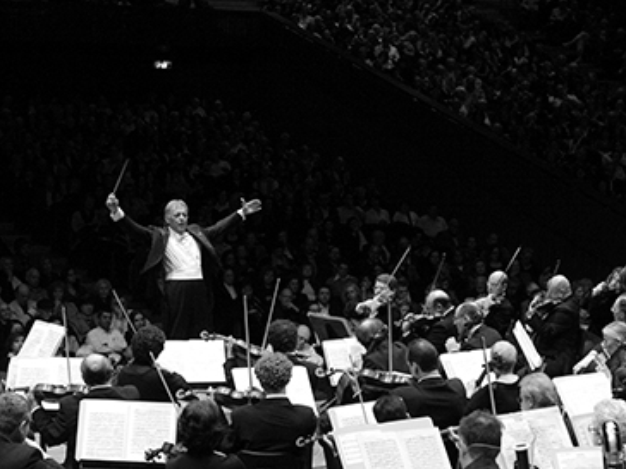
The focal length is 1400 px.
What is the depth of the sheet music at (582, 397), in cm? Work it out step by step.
Edge pixels: (559, 396), (611, 388)
Real span ≈ 31.9 cm
Apparent span = √((611 - 559)² + (396 - 388)²) = 53 px
Distance from the camera = focal length × real span / apparent span = 1400 × 31.9 / 53 = 842.6 cm
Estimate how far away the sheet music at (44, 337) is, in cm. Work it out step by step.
Edge pixels: (16, 356), (66, 328)
Real span ≈ 38.4 cm
Apparent span = √((66 - 16)² + (356 - 328)²) = 57 px
Distance from the camera = focal length × real span / apparent span = 1400 × 38.4 / 57 = 943.2 cm
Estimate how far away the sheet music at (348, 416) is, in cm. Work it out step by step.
Edge pixels: (329, 420), (372, 412)
Real span ≈ 23.3 cm
Apparent span = √((372 - 329)² + (420 - 412)²) = 44 px
Distance from the camera = focal length × real span / apparent span = 1400 × 23.3 / 44 = 741.4 cm
